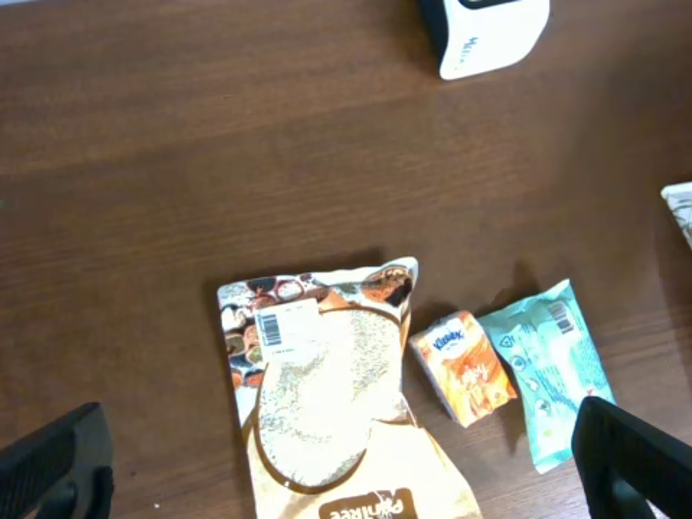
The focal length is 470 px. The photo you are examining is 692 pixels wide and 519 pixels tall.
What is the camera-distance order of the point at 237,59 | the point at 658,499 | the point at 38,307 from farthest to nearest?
the point at 237,59
the point at 38,307
the point at 658,499

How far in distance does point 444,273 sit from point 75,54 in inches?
14.16

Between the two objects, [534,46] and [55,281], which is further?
[534,46]

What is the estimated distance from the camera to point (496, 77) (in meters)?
0.43

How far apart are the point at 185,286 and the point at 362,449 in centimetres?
18.3

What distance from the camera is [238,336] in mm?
354

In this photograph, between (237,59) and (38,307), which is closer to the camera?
(38,307)

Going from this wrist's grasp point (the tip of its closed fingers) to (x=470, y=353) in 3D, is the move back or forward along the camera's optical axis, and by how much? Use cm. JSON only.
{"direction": "forward", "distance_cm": 25.6}

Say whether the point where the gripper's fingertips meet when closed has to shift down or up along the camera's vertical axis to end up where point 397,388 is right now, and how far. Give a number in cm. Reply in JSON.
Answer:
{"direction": "down", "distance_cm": 6.0}

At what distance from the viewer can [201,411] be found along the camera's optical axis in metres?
0.35

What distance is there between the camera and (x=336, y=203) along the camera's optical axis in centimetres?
39.0

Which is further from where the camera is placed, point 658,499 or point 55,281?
point 55,281

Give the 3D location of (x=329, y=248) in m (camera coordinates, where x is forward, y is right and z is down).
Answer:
(0.383, -0.014, -0.009)

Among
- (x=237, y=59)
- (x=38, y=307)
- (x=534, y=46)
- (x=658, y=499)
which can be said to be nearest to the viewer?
(x=658, y=499)

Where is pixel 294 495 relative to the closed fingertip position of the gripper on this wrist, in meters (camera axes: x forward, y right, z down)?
(0.242, -0.036, 0.137)

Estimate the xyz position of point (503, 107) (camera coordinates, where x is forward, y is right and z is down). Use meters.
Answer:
(0.421, 0.142, -0.137)

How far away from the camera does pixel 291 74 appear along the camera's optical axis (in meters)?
0.41

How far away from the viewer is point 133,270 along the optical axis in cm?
36.4

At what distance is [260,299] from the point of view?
35.8cm

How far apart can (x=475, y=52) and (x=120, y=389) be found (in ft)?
1.27

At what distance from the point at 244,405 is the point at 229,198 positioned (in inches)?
6.45

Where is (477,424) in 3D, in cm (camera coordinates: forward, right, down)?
(37.1, 10.5, 13.1)

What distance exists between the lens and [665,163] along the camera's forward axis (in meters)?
0.43

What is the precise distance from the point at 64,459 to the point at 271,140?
0.34m

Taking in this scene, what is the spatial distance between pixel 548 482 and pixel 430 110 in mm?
324

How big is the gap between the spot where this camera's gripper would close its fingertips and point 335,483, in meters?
0.28

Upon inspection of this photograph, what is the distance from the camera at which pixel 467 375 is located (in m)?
0.35
